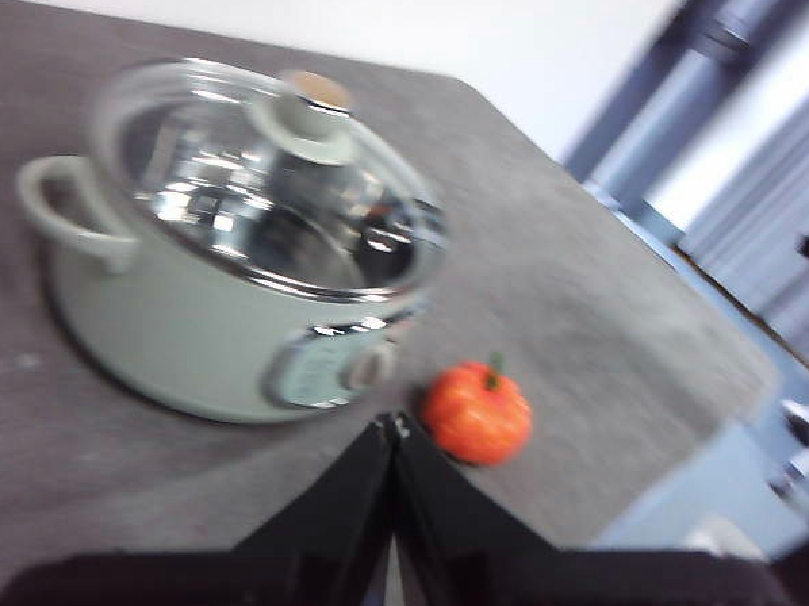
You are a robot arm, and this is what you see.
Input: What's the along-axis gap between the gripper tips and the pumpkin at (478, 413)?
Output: 11.3 inches
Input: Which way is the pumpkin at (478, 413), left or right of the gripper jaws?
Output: right
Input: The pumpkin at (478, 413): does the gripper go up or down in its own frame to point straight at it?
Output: down
